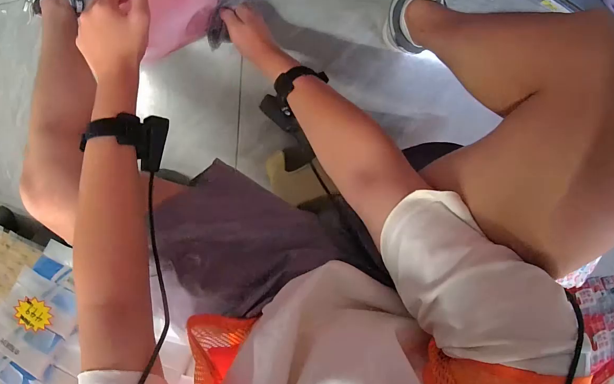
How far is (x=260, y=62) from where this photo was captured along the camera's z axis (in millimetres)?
460

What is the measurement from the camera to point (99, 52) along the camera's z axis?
287mm

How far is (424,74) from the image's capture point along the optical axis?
0.636 metres

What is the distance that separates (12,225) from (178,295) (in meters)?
0.953

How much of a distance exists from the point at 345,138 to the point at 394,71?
330mm

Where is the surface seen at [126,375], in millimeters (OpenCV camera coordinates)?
(-143, 166, 214)

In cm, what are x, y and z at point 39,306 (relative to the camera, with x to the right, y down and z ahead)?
(-69.3, 34.9, 61.7)

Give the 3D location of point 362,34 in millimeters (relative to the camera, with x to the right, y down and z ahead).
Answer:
(124, -306, 586)

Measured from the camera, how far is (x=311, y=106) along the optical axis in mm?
428

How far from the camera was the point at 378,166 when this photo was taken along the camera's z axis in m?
0.357

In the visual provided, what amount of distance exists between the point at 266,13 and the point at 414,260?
0.527 metres

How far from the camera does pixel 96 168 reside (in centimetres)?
27.2

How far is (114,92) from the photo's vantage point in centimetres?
30.6

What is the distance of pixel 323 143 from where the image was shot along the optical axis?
1.379ft

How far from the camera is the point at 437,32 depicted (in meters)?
0.387

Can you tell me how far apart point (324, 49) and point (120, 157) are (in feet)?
1.509
